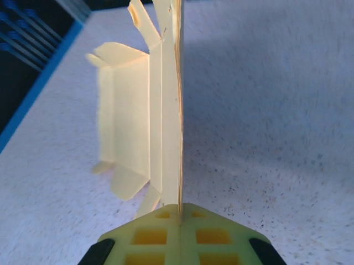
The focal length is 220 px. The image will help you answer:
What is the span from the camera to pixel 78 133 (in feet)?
1.333

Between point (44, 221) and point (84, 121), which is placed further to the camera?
point (84, 121)

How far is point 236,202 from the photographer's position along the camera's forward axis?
237mm

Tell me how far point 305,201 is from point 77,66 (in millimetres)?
528

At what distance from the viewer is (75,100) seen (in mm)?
457

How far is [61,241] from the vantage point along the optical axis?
319 millimetres

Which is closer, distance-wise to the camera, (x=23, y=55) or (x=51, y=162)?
(x=51, y=162)

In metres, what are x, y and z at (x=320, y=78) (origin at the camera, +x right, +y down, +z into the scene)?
(0.168, -0.066, 0.252)

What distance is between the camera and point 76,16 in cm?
63.6

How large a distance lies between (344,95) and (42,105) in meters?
0.573

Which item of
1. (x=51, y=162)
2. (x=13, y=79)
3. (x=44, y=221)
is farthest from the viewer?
(x=13, y=79)

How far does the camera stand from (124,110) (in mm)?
289

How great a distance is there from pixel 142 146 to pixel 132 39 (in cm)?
29.4

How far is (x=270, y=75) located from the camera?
28.2 centimetres

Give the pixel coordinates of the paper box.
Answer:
(166, 110)

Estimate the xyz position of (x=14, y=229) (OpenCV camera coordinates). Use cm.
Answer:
(-28.6, 16.6, 37.5)

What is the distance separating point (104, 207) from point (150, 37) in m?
0.237

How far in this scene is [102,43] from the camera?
1.660 feet
